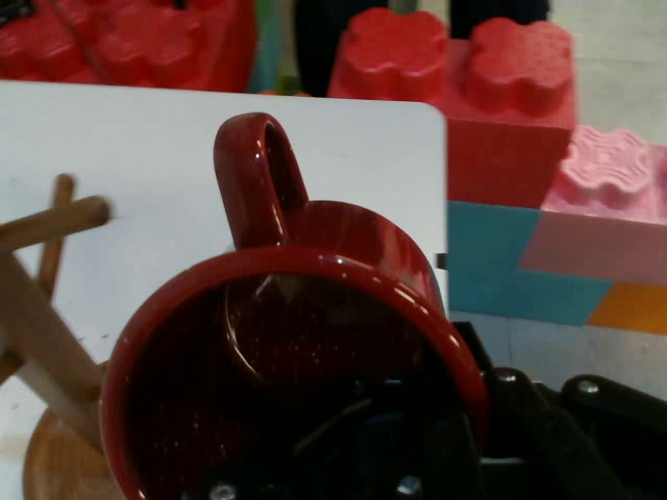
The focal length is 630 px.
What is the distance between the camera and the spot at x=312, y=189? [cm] Estimated at 58cm.
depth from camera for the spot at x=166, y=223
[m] Approximately 0.56m.
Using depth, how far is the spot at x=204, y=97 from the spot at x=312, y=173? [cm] Around 15cm, point to point.
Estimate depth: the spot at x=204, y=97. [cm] Somewhere near 65cm.
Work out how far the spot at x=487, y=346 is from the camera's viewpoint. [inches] I'd say 43in.
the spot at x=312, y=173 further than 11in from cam Yes
